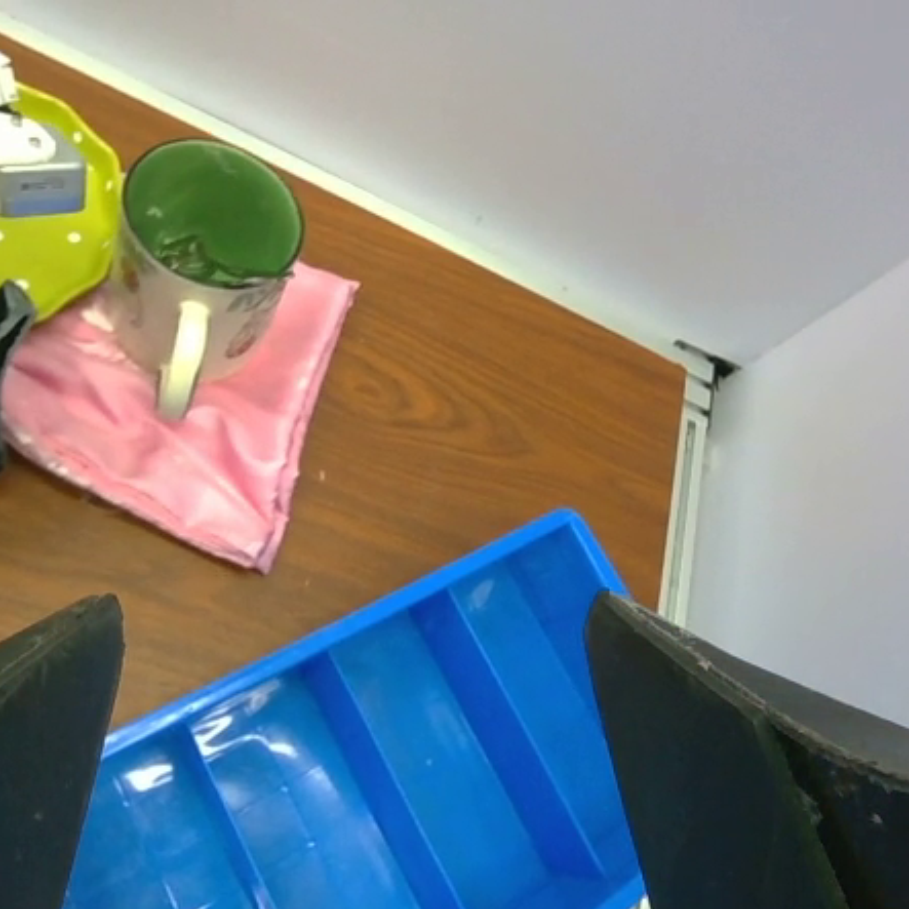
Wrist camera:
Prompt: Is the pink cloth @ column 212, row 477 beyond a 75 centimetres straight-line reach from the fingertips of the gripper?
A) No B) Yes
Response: A

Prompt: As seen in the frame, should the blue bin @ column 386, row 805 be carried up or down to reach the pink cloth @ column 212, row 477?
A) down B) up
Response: B

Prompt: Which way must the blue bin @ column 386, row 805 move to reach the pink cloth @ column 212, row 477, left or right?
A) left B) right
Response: A

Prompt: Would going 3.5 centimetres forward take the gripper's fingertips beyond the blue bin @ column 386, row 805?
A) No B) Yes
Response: A

